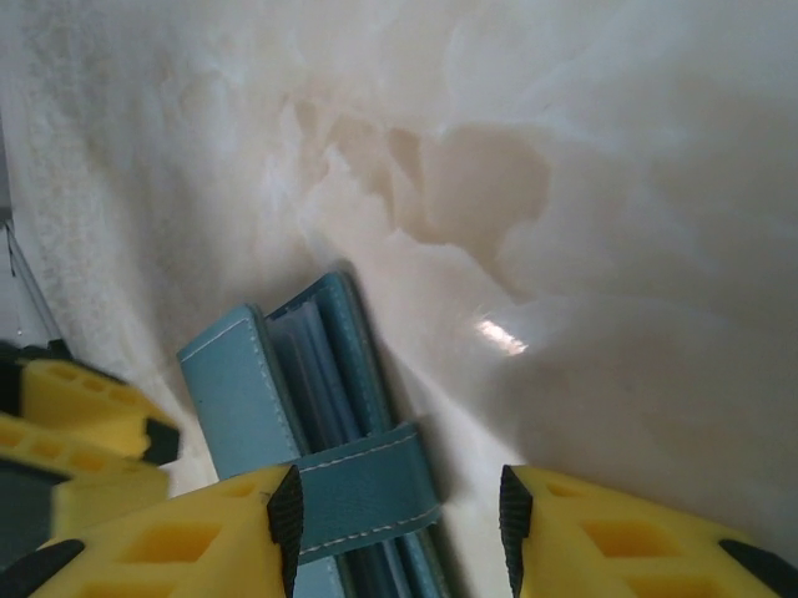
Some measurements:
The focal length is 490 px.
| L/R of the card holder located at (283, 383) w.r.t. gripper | left |
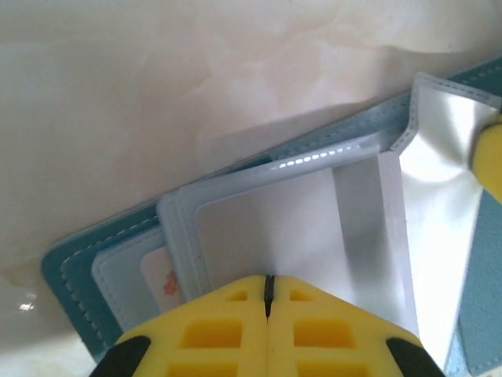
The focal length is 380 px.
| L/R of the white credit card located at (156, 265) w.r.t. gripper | left |
